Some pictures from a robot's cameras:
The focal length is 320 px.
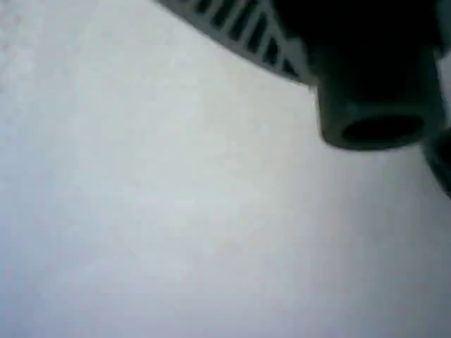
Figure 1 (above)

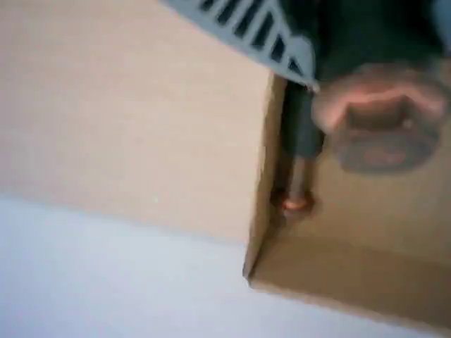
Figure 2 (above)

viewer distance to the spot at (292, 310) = 10 inches
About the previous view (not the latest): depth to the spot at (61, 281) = 8 inches
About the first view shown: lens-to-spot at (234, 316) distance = 8 inches
